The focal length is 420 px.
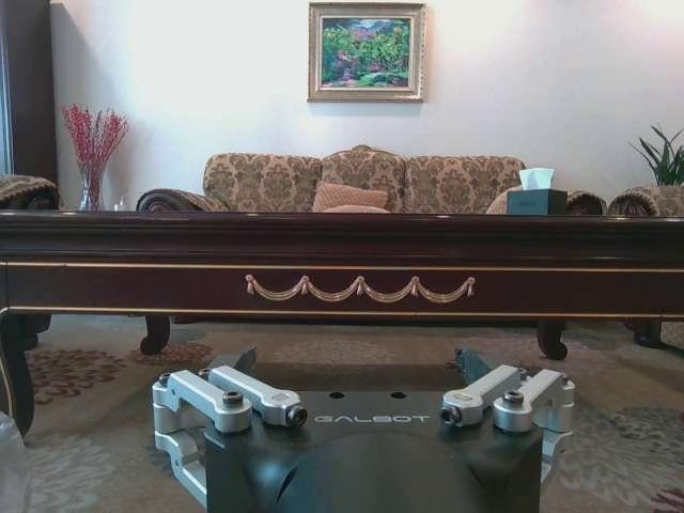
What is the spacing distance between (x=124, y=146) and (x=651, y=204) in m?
3.160

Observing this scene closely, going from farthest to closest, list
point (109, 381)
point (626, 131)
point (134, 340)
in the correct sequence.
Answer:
point (626, 131) > point (134, 340) > point (109, 381)

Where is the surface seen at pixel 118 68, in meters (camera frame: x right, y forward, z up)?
(-1.557, 2.959, 1.364)

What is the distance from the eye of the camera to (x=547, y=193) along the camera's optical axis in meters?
1.136

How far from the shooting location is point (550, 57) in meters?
2.859

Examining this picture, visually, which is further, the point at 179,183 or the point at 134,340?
the point at 179,183

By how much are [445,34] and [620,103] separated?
1.302 meters

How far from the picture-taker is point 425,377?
136.6 cm

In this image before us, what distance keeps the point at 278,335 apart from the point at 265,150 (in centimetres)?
158.0

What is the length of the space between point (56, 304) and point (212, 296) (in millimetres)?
328

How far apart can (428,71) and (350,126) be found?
660mm

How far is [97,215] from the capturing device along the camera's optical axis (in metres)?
0.792

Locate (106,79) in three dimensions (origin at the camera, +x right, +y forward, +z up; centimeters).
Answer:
(-164.6, 296.8, 129.2)

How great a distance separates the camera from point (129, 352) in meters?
1.603

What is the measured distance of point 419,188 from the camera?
2634 mm

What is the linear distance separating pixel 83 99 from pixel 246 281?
9.662ft

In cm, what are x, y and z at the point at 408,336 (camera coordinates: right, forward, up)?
(32.8, 190.1, -34.6)

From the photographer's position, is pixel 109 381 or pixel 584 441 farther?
pixel 109 381

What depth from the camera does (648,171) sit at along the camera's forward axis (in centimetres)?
289.0

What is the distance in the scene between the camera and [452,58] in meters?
2.880

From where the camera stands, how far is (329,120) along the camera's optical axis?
2941mm

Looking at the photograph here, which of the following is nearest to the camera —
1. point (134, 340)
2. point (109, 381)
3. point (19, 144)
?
point (109, 381)

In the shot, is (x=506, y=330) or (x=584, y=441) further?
(x=506, y=330)
